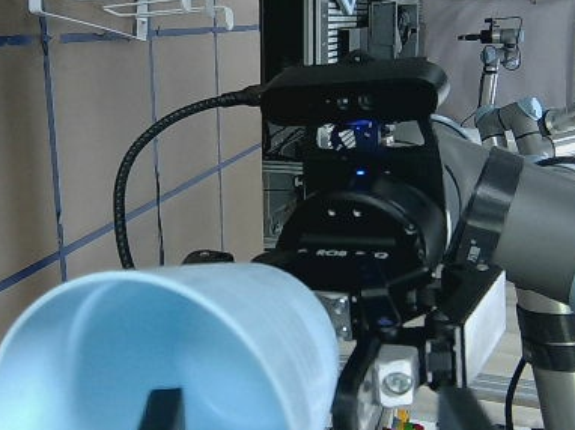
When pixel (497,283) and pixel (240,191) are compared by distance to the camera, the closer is pixel (497,283).
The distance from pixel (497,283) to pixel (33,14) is 59.5 cm.
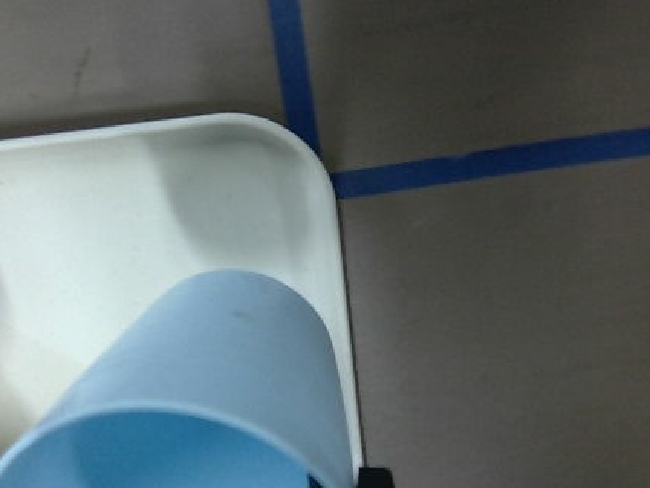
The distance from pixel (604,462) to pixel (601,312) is 7.4 cm.
